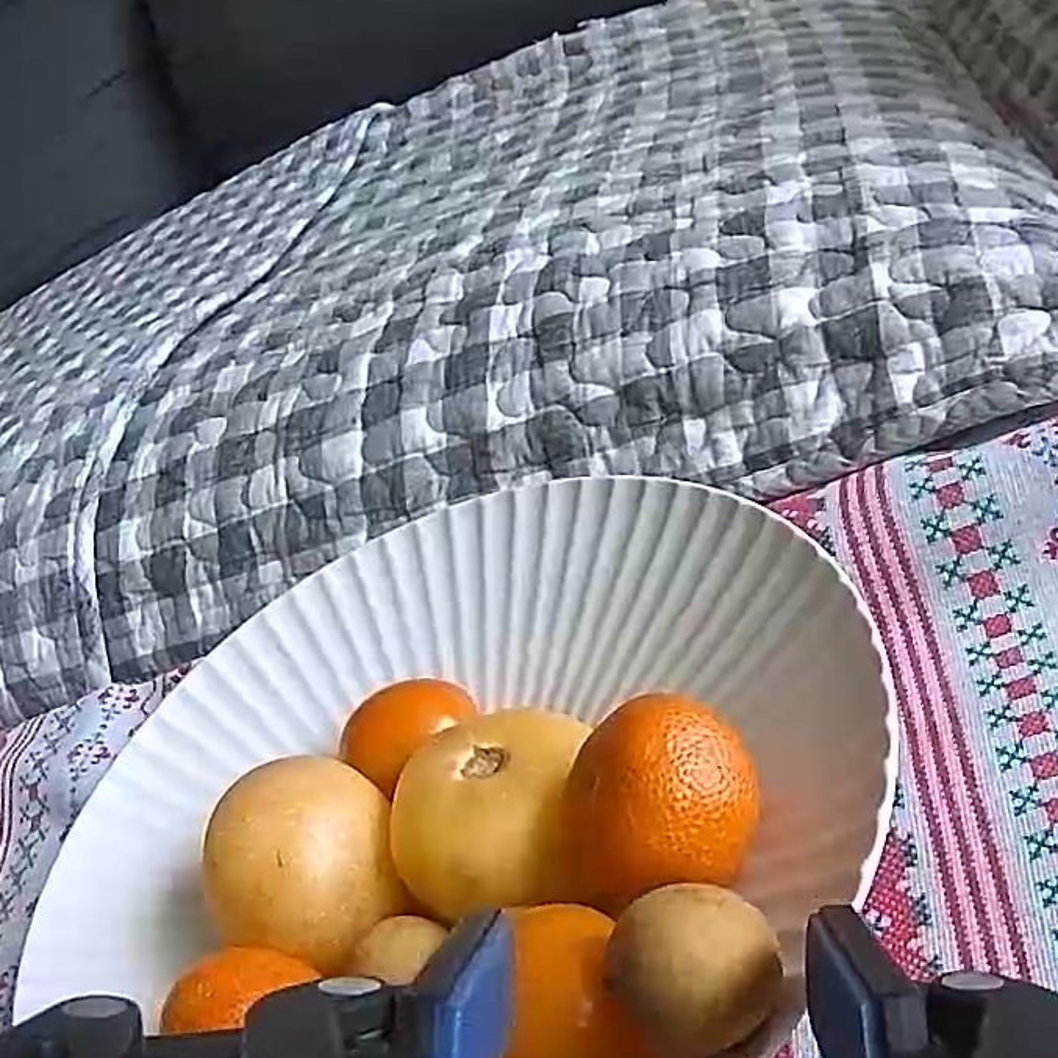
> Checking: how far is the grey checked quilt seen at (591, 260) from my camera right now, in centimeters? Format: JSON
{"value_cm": 36.0}
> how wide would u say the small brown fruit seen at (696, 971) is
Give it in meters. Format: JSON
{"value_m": 0.025}
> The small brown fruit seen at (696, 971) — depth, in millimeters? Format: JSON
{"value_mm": 168}
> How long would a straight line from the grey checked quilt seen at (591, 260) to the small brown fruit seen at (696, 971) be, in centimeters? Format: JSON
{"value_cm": 26.2}
